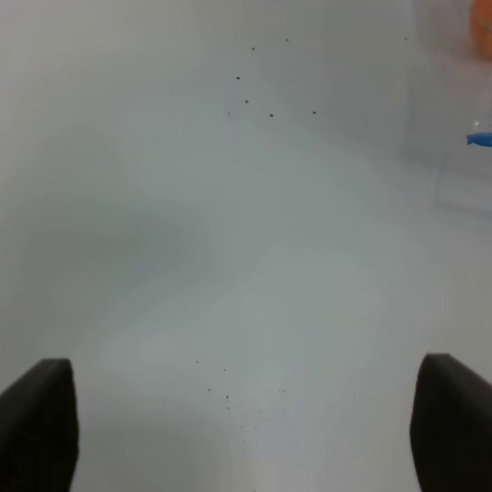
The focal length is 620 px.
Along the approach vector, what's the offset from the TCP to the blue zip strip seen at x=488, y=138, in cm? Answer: 36.8
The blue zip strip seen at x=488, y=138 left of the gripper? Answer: No
